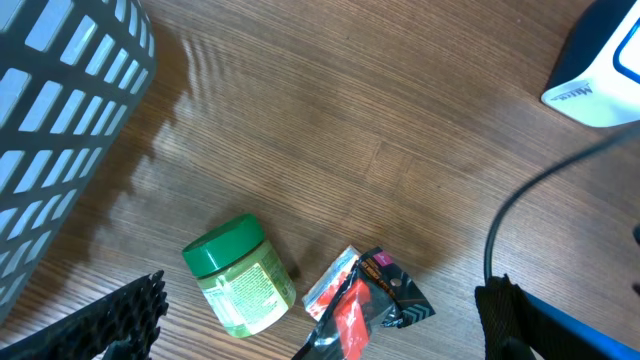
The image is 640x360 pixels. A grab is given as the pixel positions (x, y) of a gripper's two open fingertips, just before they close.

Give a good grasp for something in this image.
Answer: [[196, 296], [288, 247]]

